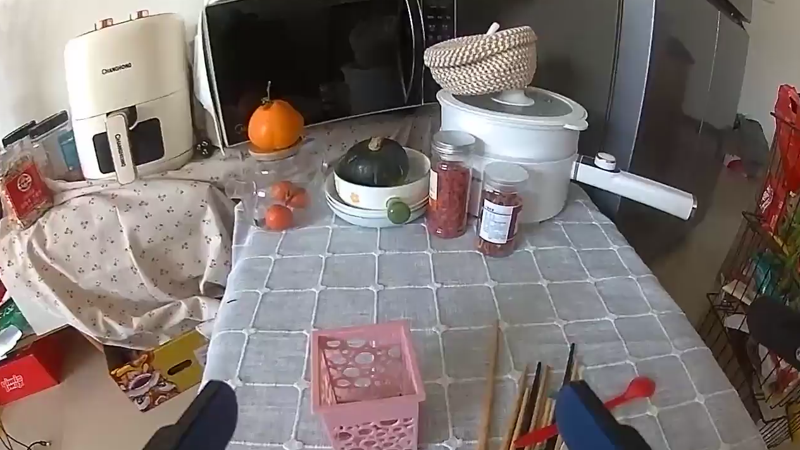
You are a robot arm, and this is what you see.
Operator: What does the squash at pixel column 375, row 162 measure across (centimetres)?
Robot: 10.5 cm
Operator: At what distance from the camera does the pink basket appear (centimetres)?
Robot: 25.6 cm
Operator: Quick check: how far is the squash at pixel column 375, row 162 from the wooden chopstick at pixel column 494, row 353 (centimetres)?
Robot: 31.7 cm
